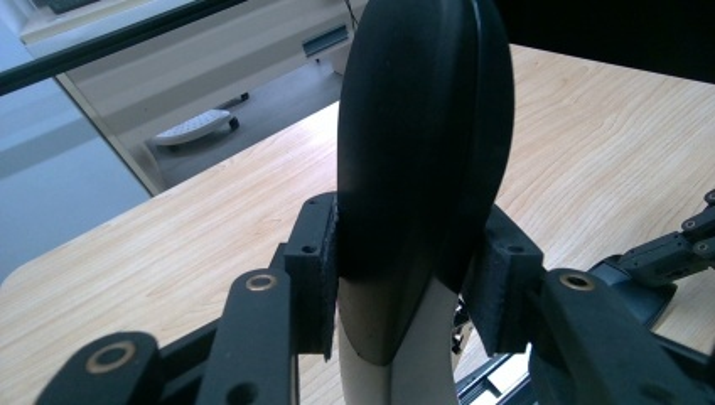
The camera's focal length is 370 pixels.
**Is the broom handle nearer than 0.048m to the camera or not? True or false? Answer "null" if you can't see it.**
null

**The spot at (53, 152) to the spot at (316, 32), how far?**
About 1.048m.

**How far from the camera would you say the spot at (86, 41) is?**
About 0.874m.

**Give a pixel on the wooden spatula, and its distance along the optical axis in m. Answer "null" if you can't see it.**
null

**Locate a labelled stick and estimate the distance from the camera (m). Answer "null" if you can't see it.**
null

